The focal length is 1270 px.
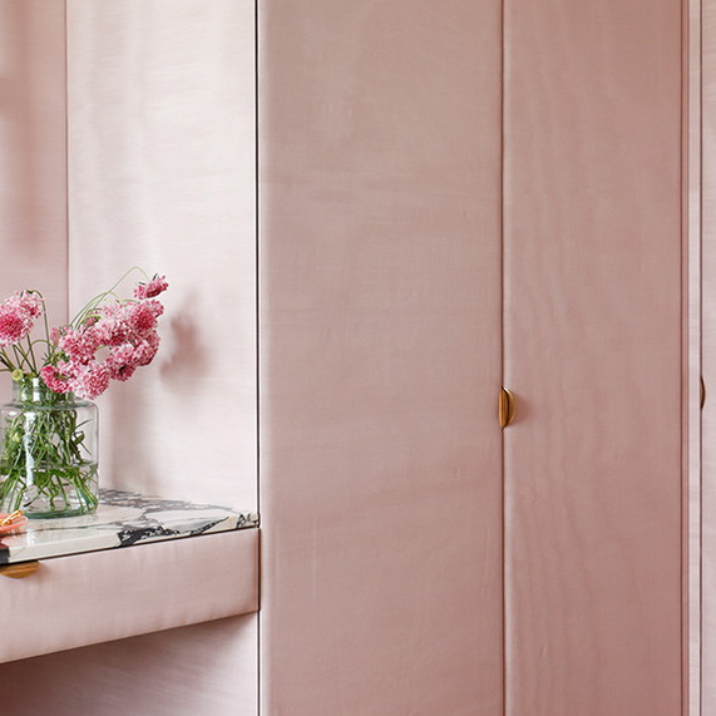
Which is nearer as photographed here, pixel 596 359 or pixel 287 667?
pixel 287 667

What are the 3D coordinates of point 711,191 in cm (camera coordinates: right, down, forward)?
(71, -34, 254)

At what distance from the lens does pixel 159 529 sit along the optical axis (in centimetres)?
171

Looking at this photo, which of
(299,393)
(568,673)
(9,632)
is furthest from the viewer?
(568,673)

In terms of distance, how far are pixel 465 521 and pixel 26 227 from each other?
87cm

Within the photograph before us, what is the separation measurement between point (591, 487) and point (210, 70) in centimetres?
104

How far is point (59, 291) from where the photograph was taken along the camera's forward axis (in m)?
2.16

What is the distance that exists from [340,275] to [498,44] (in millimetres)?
555

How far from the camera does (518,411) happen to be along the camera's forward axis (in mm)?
2206

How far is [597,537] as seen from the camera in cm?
236

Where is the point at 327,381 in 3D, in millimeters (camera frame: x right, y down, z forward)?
(-44, 36, 1894)

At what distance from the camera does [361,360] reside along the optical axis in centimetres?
194

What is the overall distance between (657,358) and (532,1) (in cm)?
74

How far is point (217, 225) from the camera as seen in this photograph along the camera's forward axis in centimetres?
187

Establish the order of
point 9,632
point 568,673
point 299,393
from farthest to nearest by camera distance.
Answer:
1. point 568,673
2. point 299,393
3. point 9,632

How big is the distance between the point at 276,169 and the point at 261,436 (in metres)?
0.38

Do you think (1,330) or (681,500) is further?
(681,500)

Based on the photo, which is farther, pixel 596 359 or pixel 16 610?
pixel 596 359

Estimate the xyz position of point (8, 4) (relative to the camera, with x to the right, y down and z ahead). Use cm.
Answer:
(-56, -57, 209)

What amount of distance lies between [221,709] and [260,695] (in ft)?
0.27

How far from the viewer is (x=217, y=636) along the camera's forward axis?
1862 millimetres

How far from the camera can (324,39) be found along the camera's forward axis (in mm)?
1888

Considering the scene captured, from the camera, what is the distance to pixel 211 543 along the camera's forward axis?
1.75m
